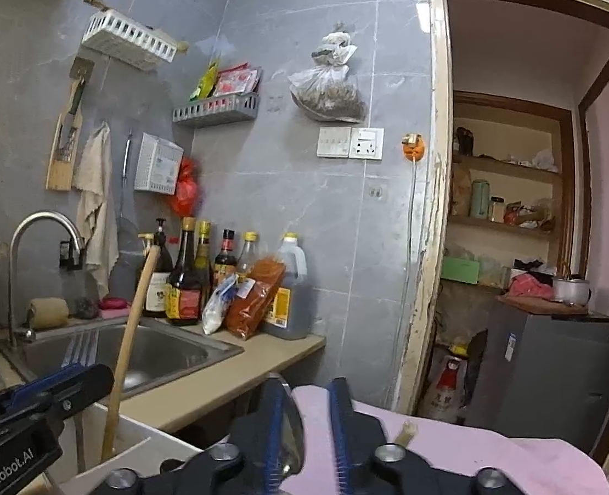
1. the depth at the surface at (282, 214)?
about 91.3 centimeters
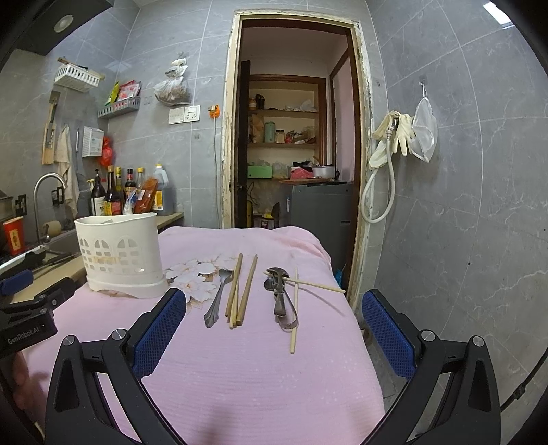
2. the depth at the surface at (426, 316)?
about 61.9 centimeters
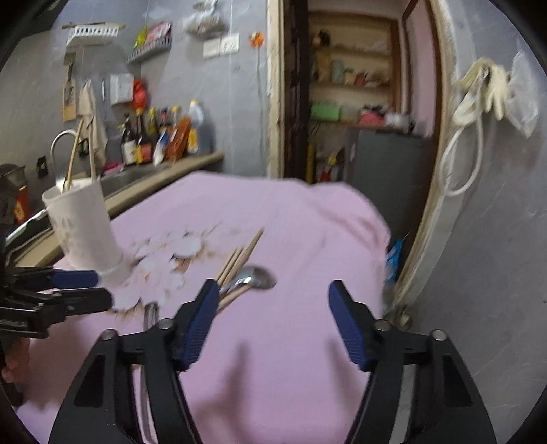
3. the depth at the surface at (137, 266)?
about 24.0 centimeters
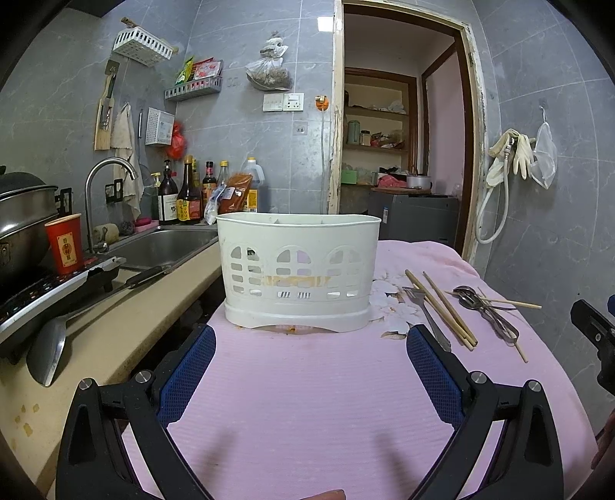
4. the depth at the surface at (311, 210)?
about 98.5 centimeters
